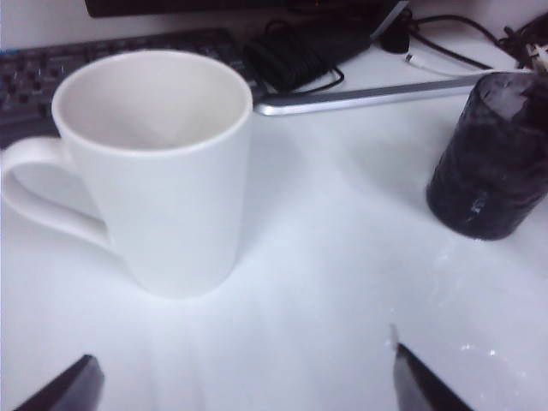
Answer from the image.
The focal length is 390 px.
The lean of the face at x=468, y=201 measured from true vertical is 4°.
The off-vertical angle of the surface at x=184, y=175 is 1°.
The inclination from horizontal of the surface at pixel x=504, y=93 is 61°.
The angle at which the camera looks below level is 48°.
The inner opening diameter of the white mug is 0.078 m.
